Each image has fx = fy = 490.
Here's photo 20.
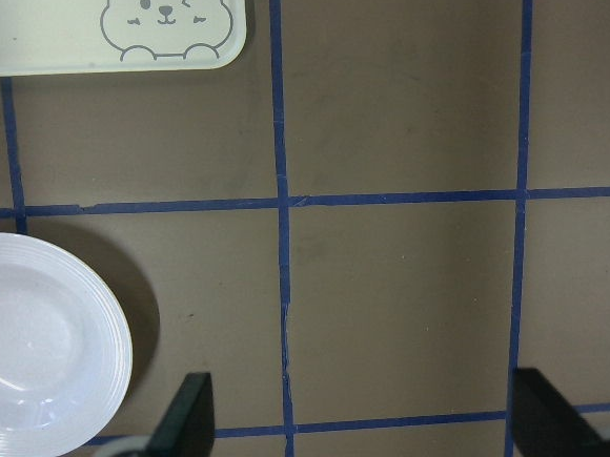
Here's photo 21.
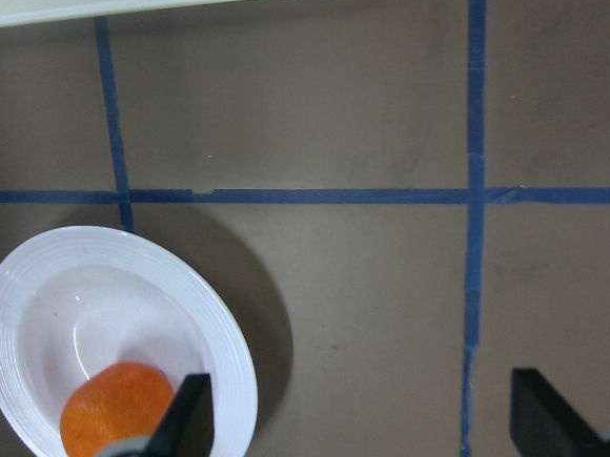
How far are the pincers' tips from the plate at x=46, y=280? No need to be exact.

around 28 cm

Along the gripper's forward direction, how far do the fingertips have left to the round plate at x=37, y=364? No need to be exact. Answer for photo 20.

around 30 cm

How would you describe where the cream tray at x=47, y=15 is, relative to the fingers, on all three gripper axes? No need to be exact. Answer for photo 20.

26 cm left, 19 cm up and 29 cm forward

